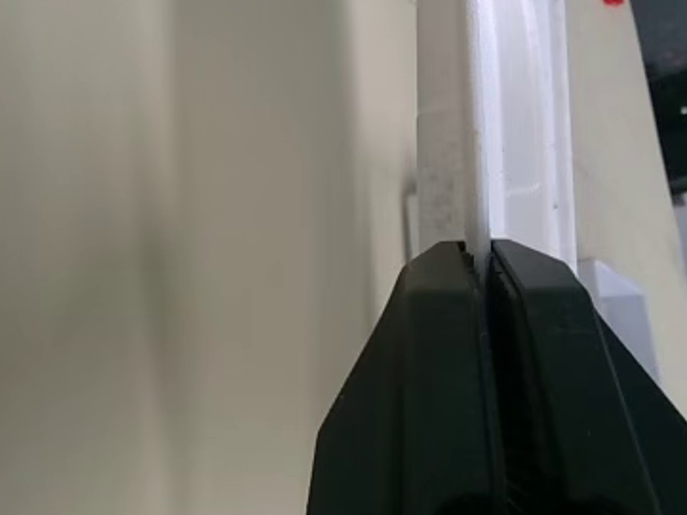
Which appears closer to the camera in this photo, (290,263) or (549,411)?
(549,411)

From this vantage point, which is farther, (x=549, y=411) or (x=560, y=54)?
(x=560, y=54)

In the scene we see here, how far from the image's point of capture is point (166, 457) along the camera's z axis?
0.515 ft

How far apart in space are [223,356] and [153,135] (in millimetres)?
53

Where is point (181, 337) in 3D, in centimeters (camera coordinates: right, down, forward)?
(-3.5, 1.7, 16.7)

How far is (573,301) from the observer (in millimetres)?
75

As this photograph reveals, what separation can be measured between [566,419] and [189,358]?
0.117 metres

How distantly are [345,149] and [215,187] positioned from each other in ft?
0.213

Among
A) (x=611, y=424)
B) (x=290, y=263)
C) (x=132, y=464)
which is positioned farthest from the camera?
(x=290, y=263)

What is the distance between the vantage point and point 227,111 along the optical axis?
197mm

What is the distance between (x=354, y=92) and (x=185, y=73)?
3.21 inches

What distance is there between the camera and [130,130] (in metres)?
0.167

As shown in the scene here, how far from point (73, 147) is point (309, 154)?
83 mm

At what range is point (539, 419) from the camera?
0.064m

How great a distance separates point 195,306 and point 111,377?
0.028 m

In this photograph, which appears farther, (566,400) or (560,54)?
(560,54)

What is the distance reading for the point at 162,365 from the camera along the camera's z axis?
161 millimetres

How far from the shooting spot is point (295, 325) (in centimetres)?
20.0

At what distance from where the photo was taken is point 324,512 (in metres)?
0.063

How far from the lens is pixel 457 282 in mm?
78

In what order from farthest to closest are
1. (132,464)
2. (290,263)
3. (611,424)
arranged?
(290,263), (132,464), (611,424)

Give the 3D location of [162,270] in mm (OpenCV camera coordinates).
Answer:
(-39, 3, 166)

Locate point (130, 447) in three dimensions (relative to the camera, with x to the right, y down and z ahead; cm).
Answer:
(-4.1, 3.7, 15.1)
